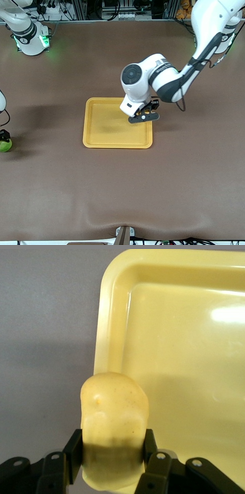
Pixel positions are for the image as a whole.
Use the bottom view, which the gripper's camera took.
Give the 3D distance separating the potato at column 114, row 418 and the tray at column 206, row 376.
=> Around 13.5 centimetres, point to point.
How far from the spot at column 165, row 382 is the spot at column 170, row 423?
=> Estimated: 5.0 centimetres.
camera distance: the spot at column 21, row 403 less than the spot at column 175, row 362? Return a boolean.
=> False
